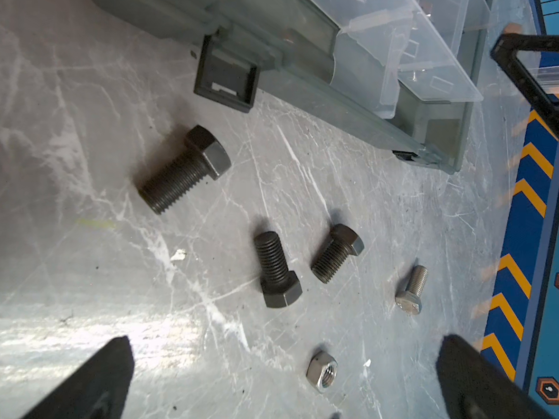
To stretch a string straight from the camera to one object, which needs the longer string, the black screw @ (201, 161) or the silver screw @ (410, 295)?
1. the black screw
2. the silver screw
2

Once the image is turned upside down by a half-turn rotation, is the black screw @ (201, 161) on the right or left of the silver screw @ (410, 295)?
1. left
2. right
2

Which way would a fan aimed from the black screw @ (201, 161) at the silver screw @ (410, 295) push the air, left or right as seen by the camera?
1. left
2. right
2

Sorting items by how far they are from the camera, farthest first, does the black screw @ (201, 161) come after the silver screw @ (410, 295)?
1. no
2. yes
2

